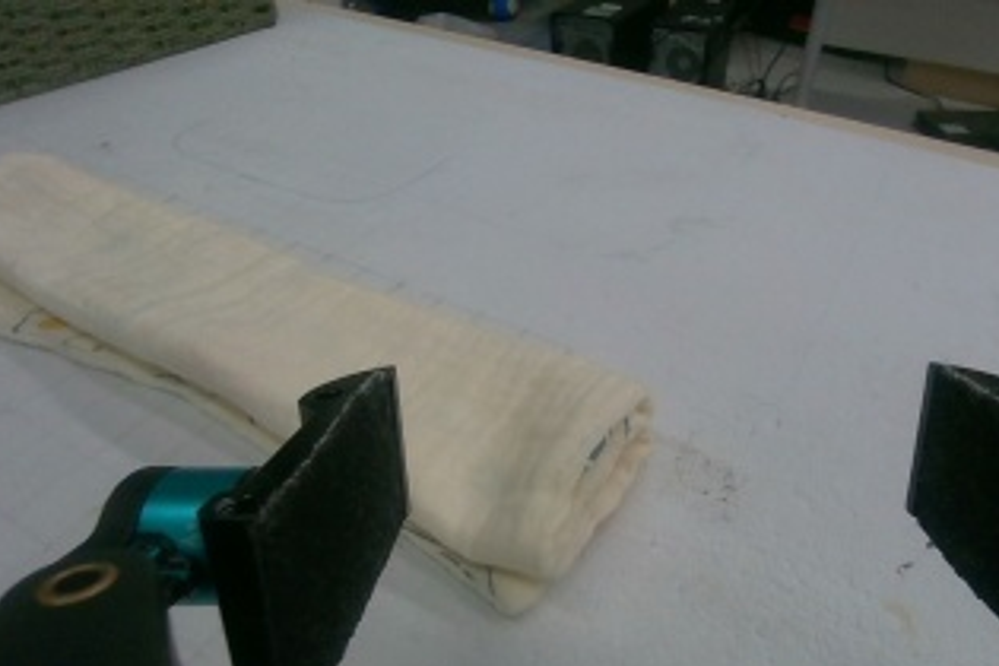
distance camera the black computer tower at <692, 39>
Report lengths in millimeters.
about 1654 mm
